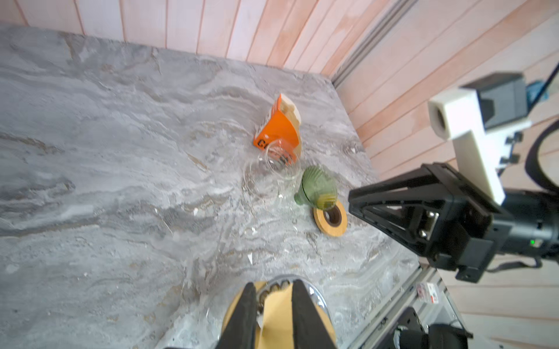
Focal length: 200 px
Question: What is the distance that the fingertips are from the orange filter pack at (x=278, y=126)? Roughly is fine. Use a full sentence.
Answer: The straight-line distance between the gripper tips and the orange filter pack at (x=278, y=126) is 0.36 metres.

